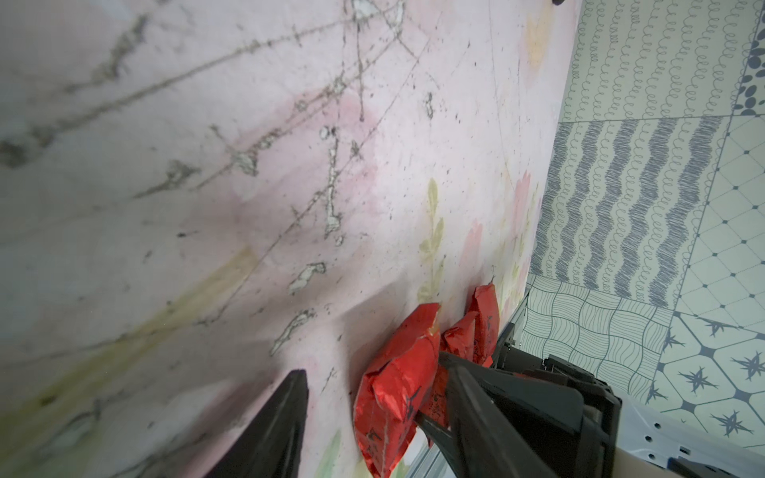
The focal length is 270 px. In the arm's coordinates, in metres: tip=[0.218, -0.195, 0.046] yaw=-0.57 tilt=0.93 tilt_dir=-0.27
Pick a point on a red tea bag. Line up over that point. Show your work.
Red tea bag: at (397, 381)
Where the gripper would land: (317, 348)
Gap right in the image ≈ 0.028 m
Gap up in the image ≈ -0.023 m
Image right, in the arm's axes = (cos(yaw), sin(yaw)) = (cos(-0.57), sin(-0.57)) = (0.842, -0.540)
Image up, in the arm's axes = (-sin(yaw), cos(yaw)) = (0.540, 0.842)
Move = gap right × image right + gap up × image up = 0.028 × (0.842, -0.540) + (-0.023) × (0.540, 0.842) = (0.011, -0.034) m
New position = tip + move = (0.218, -0.195) + (0.011, -0.034) = (0.229, -0.229) m
Distance to move = √(0.011² + (-0.034)²) = 0.036 m
Lined up already (within 0.02 m)? 0.036 ≥ 0.02, so no
